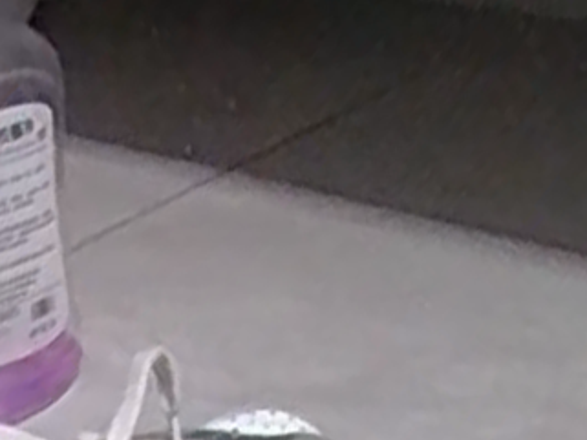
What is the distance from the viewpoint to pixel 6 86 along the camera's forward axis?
0.527m

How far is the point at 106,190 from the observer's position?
2.511 feet

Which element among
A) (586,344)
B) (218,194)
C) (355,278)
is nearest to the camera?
(586,344)

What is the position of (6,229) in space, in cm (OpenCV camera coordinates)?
(-10.7, 0.4, 53.4)

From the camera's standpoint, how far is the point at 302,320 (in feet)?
2.117

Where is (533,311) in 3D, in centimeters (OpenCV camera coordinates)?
(11.2, 4.2, 64.8)

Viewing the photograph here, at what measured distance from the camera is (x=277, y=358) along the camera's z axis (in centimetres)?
61.5

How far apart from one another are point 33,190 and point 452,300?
0.710 ft

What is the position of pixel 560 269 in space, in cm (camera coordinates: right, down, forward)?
(13.3, 2.4, 69.4)

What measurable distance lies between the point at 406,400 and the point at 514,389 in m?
0.046

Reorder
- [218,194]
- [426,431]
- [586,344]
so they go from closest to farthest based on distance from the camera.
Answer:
[426,431] → [586,344] → [218,194]

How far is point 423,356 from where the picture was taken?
0.612 metres

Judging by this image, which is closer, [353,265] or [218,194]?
[353,265]

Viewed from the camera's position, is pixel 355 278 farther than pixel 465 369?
Yes

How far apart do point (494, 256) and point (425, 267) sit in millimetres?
39

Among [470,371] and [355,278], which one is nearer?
[470,371]

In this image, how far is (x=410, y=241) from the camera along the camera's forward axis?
0.712m

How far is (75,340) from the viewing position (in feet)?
1.969

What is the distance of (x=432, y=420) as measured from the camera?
1.850 ft

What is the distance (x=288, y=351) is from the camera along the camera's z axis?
0.619 meters

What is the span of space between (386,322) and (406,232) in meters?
0.090

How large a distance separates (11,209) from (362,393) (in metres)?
0.161

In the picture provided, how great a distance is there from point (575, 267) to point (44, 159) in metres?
0.287
